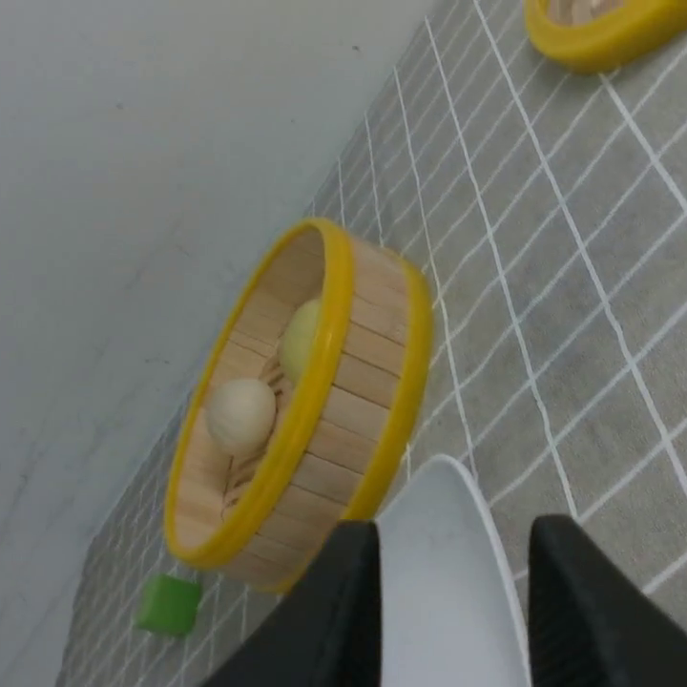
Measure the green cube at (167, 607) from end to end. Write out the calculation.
Real size ≈ 4.1 cm
Endpoints: (161, 633), (175, 577)
Size in pixels = √((175 - 161)² + (633 - 577)²) = 58 px
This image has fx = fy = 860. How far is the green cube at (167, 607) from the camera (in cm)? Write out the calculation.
Distance = focal length · real size / size in pixels = 860 · 4.1 / 58 = 60.8 cm
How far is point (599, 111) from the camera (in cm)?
42.4
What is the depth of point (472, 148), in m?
0.544
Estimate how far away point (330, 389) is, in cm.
44.6
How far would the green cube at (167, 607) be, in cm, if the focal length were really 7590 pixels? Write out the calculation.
Distance = focal length · real size / size in pixels = 7590 · 4.1 / 58 = 536.5 cm
